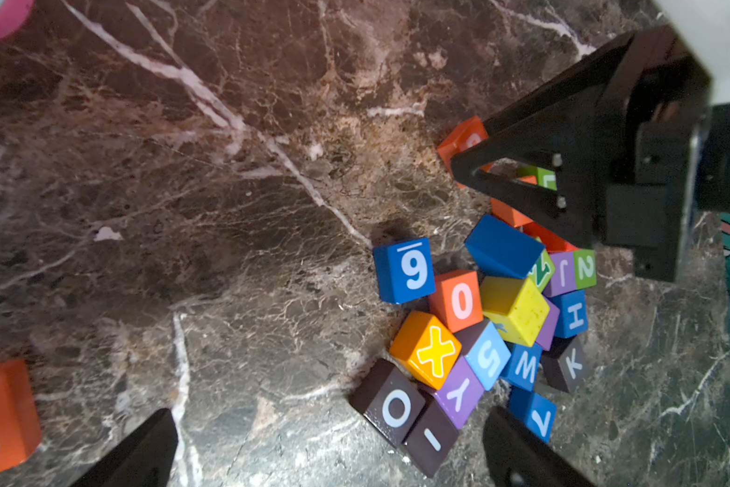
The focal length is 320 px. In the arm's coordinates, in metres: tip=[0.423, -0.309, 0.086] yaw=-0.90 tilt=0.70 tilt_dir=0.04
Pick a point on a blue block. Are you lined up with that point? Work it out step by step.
Blue block: at (505, 252)
Going straight down, the gripper lands at: (268, 366)
Offset right in the picture ≈ 0.148 m
Offset up in the picture ≈ 0.054 m
Picture right, in the arm's axes = (cos(yaw), sin(yaw)) = (cos(-0.90), sin(-0.90)) = (0.622, -0.783)
Picture up, in the arm's axes = (-sin(yaw), cos(yaw)) = (0.783, 0.622)
Move = offset right · picture right + offset up · picture up = 0.148 · (0.622, -0.783) + 0.054 · (0.783, 0.622) = (0.134, -0.082) m
Goal = tip + move = (0.423, -0.309) + (0.134, -0.082) = (0.557, -0.391) m
Distance to move = √(0.134² + (-0.082)²) = 0.157 m
Lined up (within 0.02 m)? 0.157 ≥ 0.02, so no
